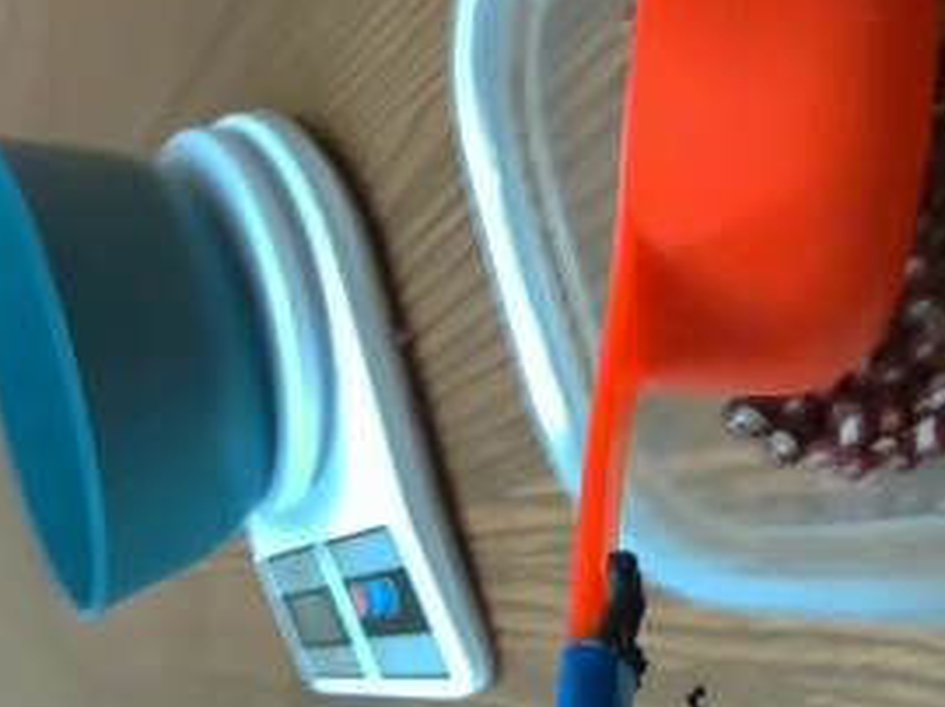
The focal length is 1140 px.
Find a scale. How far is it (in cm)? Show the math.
Position in the image: (351, 533)
Opposite edges: (227, 116), (398, 693)
Apparent size = √((398 - 227)² + (693 - 116)²) = 602 px
Real size ≈ 21.4 cm
Depth = focal length · real size / apparent size = 1140 · 21.4 / 602 = 40.5 cm
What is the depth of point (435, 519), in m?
0.371
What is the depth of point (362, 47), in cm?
36.7
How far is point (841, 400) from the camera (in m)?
0.180
